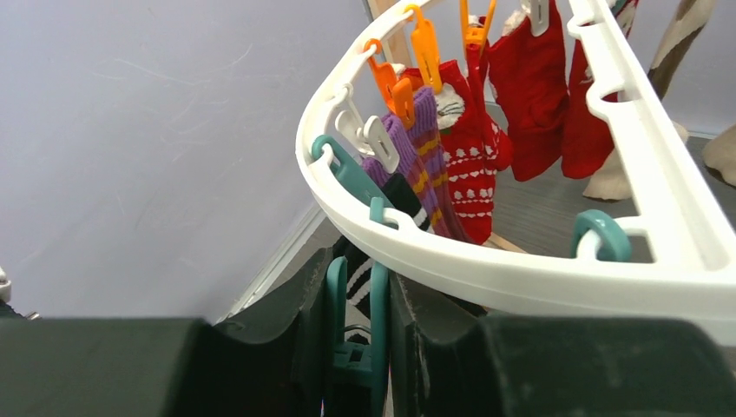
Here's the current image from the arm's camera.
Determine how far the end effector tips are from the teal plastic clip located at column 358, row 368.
45 mm
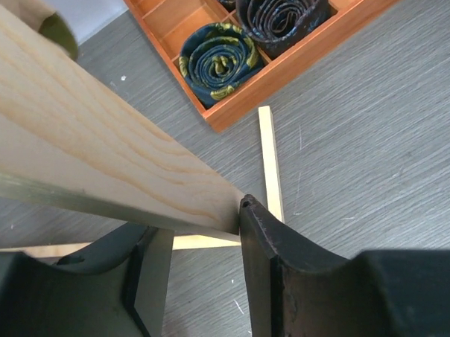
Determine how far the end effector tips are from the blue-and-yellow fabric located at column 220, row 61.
241 mm
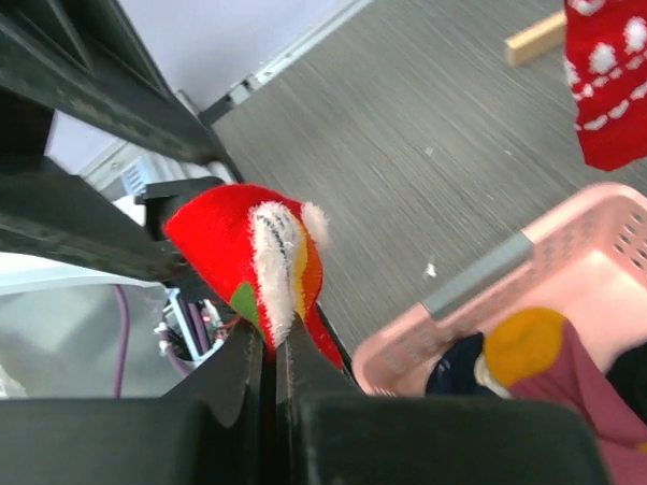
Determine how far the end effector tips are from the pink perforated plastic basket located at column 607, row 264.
314 mm
